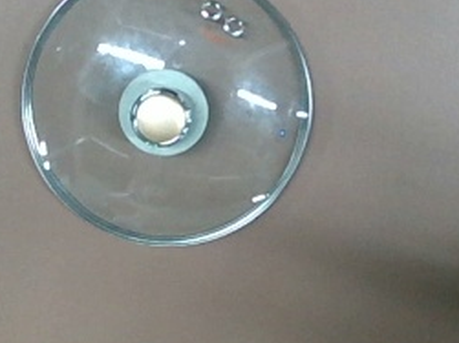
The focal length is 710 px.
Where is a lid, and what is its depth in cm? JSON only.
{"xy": [169, 97], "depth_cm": 54.3}
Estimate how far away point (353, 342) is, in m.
0.63
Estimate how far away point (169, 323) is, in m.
0.64
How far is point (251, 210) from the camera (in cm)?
60.9
